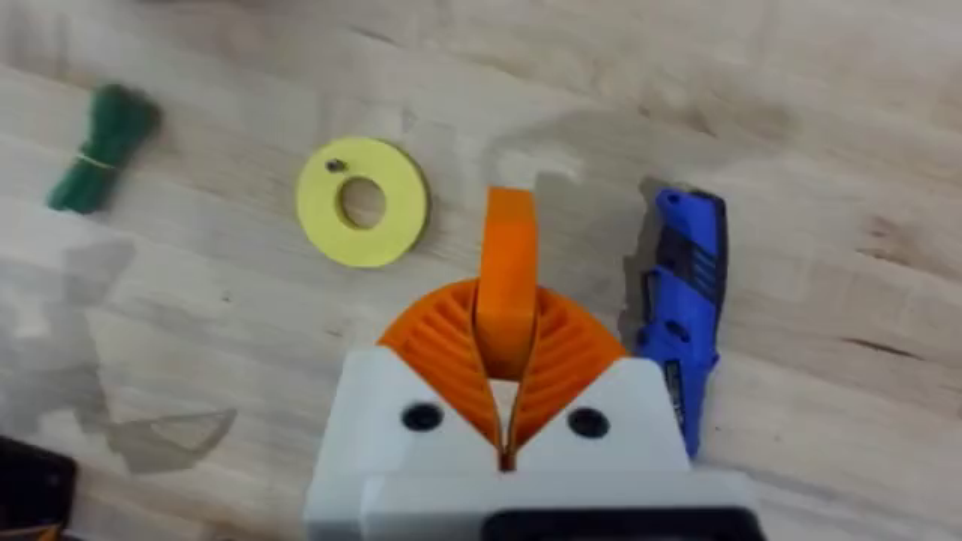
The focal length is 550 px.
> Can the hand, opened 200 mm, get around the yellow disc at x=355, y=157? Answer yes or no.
yes
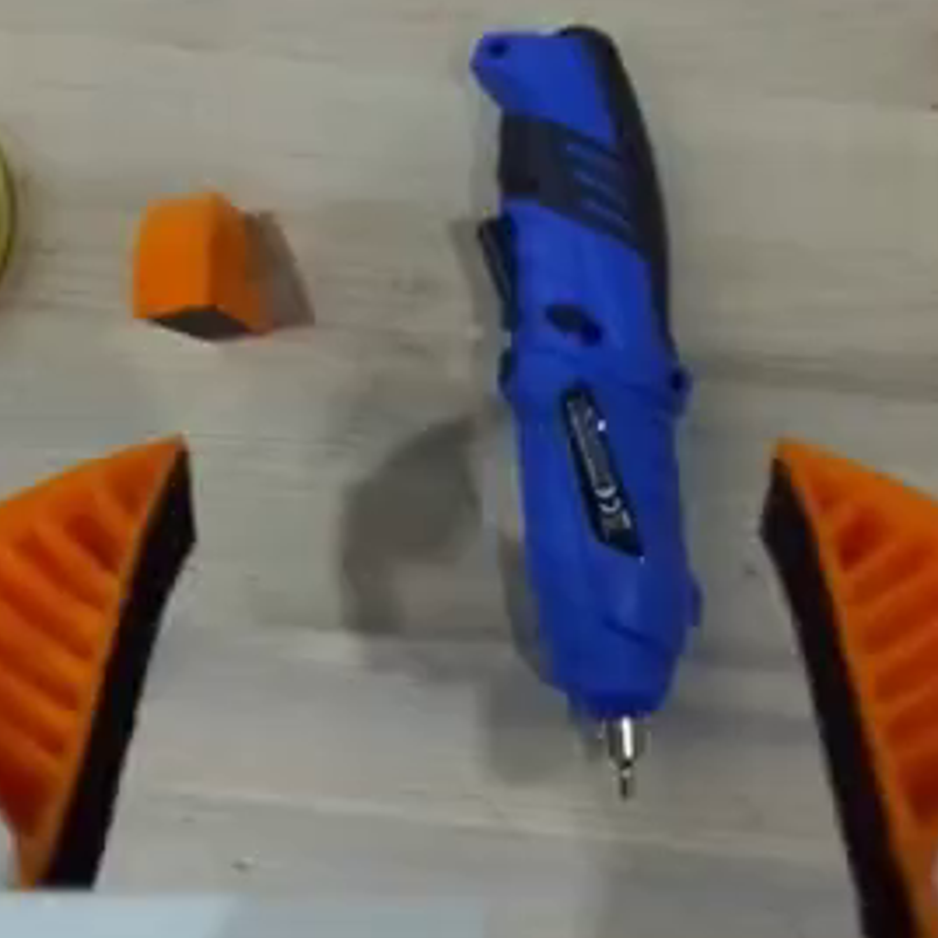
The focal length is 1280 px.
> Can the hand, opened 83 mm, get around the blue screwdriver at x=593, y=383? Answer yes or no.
yes
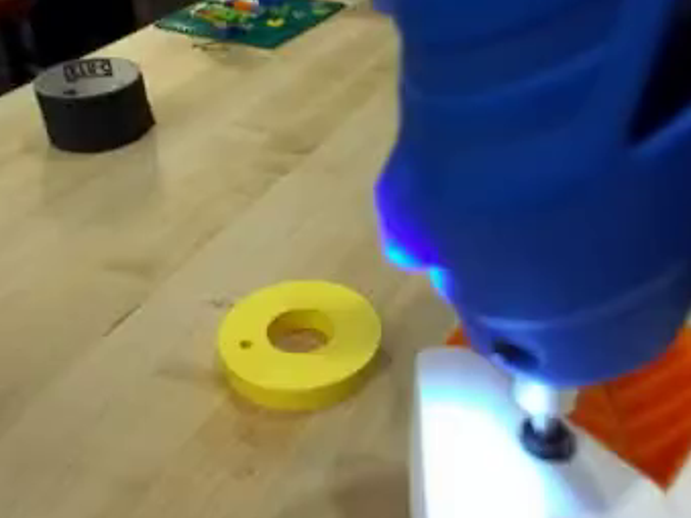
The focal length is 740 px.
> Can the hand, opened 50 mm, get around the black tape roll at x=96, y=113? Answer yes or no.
no
